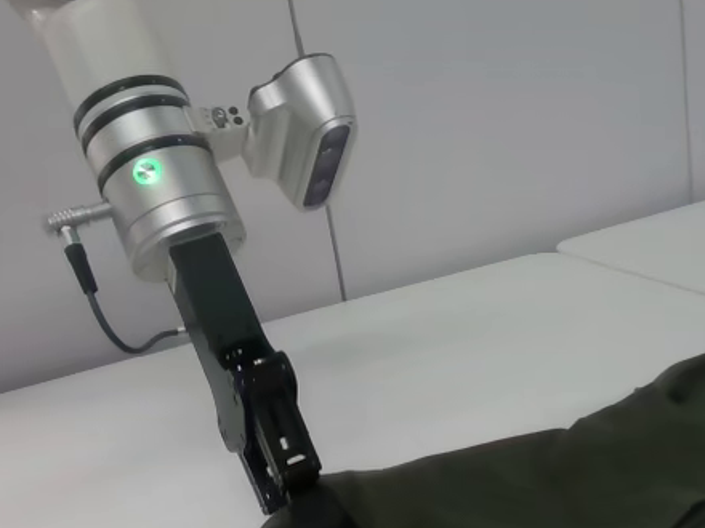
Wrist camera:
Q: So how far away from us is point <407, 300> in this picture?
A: 33.1 in.
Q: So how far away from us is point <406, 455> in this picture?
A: 21.1 in.
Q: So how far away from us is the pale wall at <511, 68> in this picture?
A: 35.5 in.
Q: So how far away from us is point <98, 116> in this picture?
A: 20.3 in.
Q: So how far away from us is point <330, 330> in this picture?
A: 31.0 in.
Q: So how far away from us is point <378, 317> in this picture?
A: 31.5 in.
